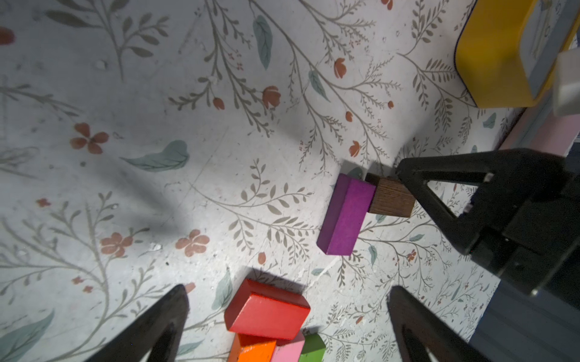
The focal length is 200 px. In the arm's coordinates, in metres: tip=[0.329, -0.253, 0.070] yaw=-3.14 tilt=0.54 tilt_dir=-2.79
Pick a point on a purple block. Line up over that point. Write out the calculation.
Purple block: pixel (345, 216)
Where the gripper would land: (252, 240)
Error right in the image ~ 0.067 m
Error up in the image ~ 0.008 m
Image right, in the arm's axes = (cos(yaw), sin(yaw)) = (cos(-3.14), sin(-3.14)) = (-1.000, -0.002)
Image up, in the arm's axes = (-sin(yaw), cos(yaw)) = (0.002, -1.000)
Move = error right * image right + error up * image up = 0.067 * (-1.000, -0.002) + 0.008 * (0.002, -1.000) = (-0.067, -0.008) m
New position = tip + move = (0.329, -0.253) + (-0.067, -0.008) = (0.262, -0.261) m
Length of the move = sqrt((-0.067)**2 + (-0.008)**2) = 0.067 m
Lined up before the move (within 0.02 m)? 0.067 >= 0.02, so no
